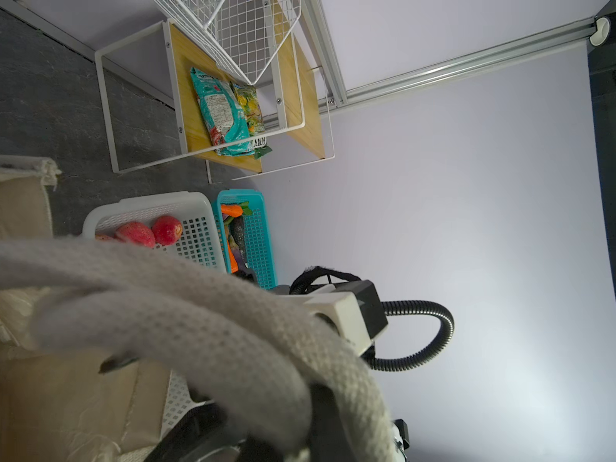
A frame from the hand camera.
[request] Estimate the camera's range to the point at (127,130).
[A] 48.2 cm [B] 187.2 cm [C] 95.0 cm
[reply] A
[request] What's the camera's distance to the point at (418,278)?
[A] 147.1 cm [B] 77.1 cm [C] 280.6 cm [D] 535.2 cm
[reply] B
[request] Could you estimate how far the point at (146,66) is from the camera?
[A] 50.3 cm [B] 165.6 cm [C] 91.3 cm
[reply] A
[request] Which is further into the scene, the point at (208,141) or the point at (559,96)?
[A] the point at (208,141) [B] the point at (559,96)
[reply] B
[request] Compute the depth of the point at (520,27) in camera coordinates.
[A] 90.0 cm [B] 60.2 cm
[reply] B
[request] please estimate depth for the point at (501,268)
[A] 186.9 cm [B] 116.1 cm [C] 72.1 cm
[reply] C
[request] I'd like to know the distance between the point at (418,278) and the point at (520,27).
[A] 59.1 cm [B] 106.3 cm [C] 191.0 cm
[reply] A
